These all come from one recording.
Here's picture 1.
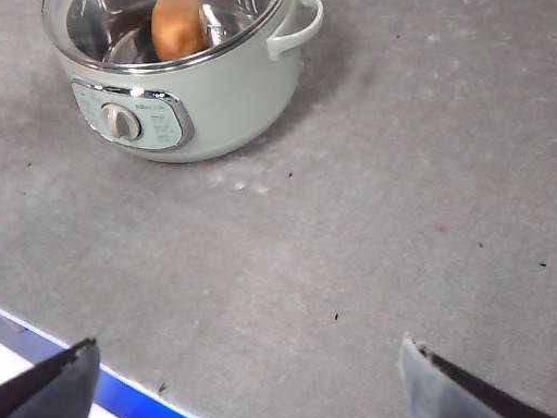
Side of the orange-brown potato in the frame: left.
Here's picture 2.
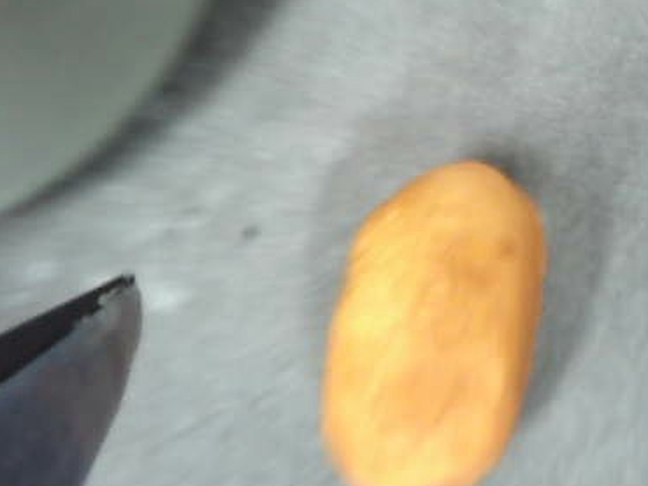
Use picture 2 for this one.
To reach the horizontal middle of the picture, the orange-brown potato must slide left.
